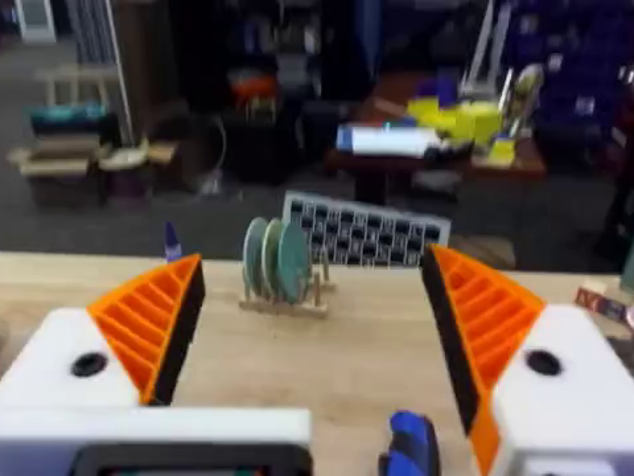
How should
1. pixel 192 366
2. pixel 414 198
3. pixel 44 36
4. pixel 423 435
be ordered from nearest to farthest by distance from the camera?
1. pixel 423 435
2. pixel 192 366
3. pixel 414 198
4. pixel 44 36

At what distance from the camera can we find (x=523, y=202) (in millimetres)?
3043

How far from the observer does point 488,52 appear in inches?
115.24

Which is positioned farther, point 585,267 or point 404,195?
point 404,195

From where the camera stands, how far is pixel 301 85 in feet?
13.06

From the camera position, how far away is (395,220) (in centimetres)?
167.8

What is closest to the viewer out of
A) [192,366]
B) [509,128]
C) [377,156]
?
[192,366]

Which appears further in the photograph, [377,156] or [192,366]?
[377,156]

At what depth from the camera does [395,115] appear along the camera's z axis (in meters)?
2.02

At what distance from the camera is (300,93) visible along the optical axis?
13.162 feet

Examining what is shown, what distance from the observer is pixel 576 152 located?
3715 mm

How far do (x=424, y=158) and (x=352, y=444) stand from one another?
1142 mm

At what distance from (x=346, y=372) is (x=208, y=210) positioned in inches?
103.40

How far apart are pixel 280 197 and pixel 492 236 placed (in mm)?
1352

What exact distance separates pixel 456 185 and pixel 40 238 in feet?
8.56

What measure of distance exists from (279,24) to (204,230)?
1.96 metres

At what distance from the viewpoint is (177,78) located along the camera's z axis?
390.8cm

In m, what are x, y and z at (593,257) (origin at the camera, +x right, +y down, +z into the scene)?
(1.392, 0.096, 2.473)

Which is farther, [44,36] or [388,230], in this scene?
[44,36]

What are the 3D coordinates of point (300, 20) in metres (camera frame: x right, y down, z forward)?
(-0.131, -1.708, 3.763)

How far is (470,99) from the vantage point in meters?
2.07

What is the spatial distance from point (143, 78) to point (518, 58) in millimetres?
2772

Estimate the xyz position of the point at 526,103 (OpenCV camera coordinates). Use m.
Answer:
(0.719, -0.462, 1.674)
